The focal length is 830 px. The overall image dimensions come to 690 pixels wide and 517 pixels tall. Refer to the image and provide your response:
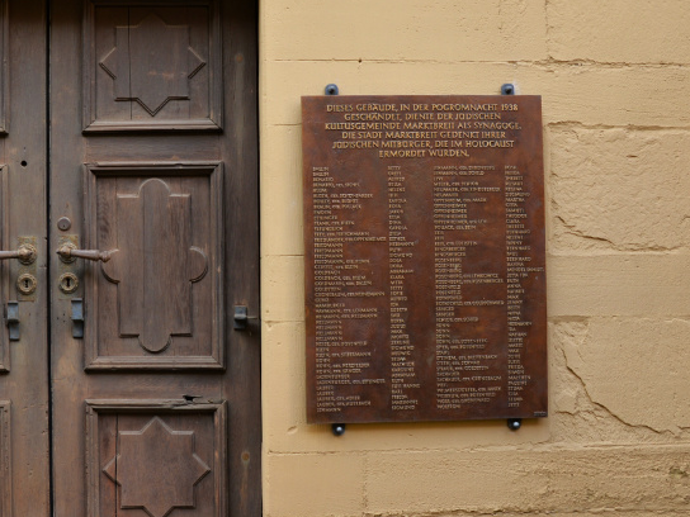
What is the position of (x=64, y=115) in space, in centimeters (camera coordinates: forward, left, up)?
(326, 114, 58)

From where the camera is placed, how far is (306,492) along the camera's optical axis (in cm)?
311

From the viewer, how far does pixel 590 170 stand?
3320 mm

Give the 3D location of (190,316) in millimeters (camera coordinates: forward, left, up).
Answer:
(3311, 624, -233)

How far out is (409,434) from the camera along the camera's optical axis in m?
3.19

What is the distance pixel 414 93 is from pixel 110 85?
1215 mm

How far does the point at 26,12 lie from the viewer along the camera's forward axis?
3277 millimetres

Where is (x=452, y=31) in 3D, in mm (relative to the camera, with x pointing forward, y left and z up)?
(3237, -398, 863)

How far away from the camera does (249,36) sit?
3.40m

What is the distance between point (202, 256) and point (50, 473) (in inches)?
42.1

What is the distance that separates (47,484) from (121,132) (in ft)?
4.77

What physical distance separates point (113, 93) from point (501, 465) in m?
2.11

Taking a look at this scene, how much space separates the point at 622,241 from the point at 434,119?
2.82 feet

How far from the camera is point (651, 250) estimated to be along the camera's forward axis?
3350 millimetres

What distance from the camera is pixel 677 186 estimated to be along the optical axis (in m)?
3.37

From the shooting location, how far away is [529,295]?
10.6 feet

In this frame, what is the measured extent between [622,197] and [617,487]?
1104mm

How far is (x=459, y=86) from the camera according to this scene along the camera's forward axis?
3.24 meters
